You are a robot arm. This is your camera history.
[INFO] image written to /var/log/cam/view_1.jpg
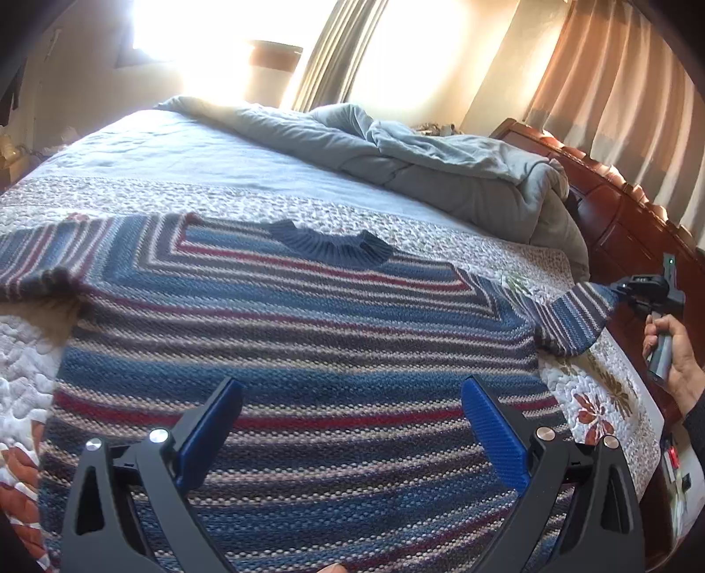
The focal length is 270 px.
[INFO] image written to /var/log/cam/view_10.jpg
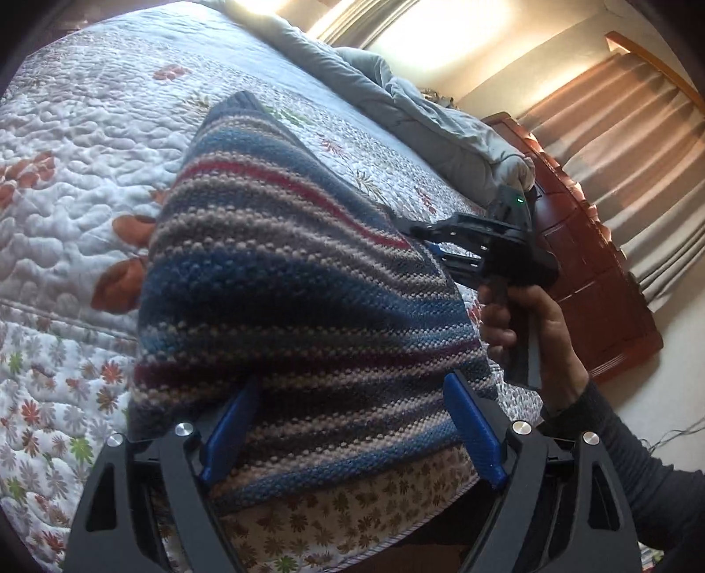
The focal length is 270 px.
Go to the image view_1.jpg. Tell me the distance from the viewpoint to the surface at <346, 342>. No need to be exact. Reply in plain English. The depth is 24 cm.
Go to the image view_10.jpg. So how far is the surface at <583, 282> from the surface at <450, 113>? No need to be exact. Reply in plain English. roughly 98 cm
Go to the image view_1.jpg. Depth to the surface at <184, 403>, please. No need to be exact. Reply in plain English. Roughly 15 cm.
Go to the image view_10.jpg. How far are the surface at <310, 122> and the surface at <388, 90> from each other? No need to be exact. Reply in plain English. Approximately 57 cm.
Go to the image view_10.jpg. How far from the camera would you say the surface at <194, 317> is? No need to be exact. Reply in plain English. I'd estimate 9 cm.
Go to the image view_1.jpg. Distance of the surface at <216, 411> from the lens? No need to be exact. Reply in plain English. Roughly 9 cm from the viewpoint.
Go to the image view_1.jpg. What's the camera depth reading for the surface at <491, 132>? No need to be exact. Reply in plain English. 142 cm or so.
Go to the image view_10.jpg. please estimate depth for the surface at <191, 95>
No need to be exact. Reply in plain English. I'd estimate 25 cm.
